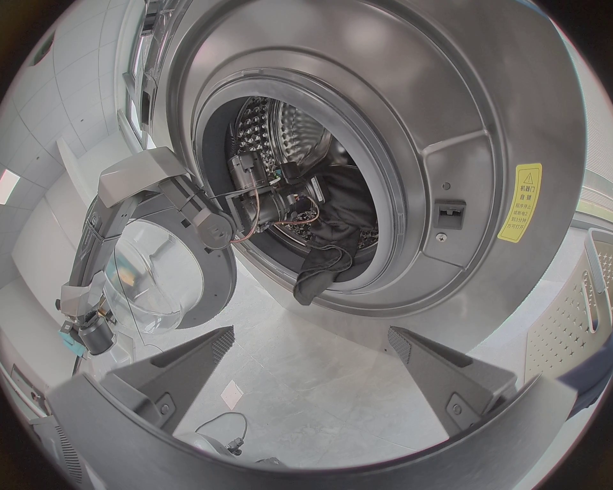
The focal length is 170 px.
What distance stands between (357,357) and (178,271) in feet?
1.709

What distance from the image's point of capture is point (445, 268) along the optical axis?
0.116m

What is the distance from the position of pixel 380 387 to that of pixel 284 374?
0.979ft

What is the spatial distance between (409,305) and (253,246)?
297mm

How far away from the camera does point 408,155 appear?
8.4 centimetres

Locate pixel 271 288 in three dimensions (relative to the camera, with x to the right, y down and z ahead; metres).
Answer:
(-0.110, 0.137, 0.501)

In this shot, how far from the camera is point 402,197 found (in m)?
0.104

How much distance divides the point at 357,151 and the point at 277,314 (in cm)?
68.1

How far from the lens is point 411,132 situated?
7.4 centimetres

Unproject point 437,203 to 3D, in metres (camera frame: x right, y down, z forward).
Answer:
(0.087, -0.027, 0.091)

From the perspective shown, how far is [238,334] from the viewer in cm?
64.4

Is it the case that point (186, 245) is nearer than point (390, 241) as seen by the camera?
No

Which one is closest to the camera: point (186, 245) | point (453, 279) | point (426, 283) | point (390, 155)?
point (390, 155)

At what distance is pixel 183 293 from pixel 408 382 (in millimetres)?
592

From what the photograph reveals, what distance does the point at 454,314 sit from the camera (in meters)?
0.139

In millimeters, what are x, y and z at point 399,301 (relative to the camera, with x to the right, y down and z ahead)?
(118, 73, 187)

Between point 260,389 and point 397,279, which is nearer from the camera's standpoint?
point 397,279

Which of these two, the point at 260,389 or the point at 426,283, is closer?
the point at 426,283

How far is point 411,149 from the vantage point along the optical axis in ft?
0.265

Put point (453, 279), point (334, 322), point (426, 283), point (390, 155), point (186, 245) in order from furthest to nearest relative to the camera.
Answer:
point (334, 322) > point (186, 245) > point (426, 283) > point (453, 279) > point (390, 155)

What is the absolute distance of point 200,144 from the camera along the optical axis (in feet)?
0.589

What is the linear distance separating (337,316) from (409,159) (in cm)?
33.7

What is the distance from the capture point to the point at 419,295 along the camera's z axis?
0.159m
